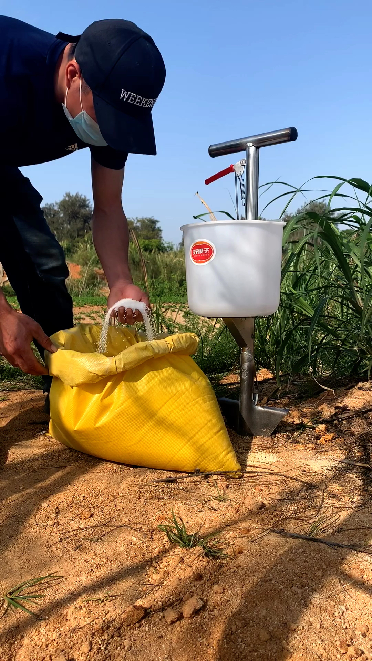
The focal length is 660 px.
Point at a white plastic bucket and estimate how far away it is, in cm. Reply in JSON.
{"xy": [234, 266], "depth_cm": 156.1}
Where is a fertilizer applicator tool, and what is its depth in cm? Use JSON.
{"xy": [239, 274], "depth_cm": 156.1}
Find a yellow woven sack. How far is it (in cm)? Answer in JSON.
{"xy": [136, 402], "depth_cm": 152.4}
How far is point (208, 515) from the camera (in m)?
1.390
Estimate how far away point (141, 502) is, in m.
1.437
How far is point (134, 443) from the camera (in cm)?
153.3
